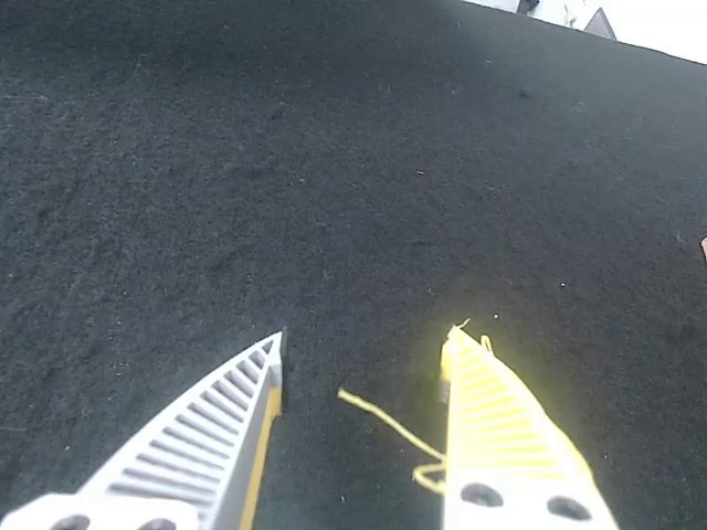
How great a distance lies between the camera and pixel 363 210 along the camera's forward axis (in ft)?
0.836

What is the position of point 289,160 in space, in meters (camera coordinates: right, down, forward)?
(-0.027, -0.052, 0.264)

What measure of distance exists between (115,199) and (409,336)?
14.7 cm

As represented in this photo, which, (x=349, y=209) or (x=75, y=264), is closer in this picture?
(x=75, y=264)

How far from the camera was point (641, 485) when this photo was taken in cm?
20.3

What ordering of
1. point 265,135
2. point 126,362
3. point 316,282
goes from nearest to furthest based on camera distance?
point 126,362 → point 316,282 → point 265,135

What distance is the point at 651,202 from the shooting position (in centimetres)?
30.0

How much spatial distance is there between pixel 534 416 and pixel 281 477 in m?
0.108

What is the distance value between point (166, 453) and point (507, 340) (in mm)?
179

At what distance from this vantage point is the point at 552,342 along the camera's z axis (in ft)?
0.762

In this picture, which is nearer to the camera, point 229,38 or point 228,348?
point 228,348

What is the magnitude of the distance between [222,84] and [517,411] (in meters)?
0.247

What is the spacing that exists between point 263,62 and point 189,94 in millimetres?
53

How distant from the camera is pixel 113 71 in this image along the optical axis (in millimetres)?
276

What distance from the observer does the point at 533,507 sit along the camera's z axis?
7.7 cm

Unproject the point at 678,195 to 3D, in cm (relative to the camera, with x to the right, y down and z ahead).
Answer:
(20.6, -3.9, 30.8)

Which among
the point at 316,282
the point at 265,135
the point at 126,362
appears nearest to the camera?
the point at 126,362

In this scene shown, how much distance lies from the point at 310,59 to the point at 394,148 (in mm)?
85

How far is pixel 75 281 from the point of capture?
8.08 inches

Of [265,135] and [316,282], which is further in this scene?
[265,135]

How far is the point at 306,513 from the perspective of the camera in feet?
0.572

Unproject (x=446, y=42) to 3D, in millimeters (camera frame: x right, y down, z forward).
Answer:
(74, -151, 352)

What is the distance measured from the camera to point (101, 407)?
181 millimetres
